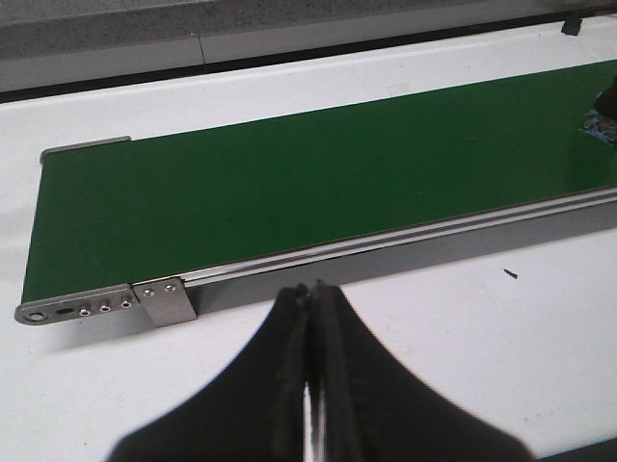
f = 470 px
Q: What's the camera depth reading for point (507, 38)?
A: Roughly 64.1 centimetres
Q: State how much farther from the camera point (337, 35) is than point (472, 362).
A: Roughly 22.8 centimetres
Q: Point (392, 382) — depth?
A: Roughly 6.9 centimetres
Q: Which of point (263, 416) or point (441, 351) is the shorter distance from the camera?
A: Point (263, 416)
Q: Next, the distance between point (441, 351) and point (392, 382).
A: Roughly 34.1 centimetres
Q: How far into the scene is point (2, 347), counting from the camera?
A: Roughly 38.8 centimetres
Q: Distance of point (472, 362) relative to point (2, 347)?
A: Roughly 37.8 centimetres
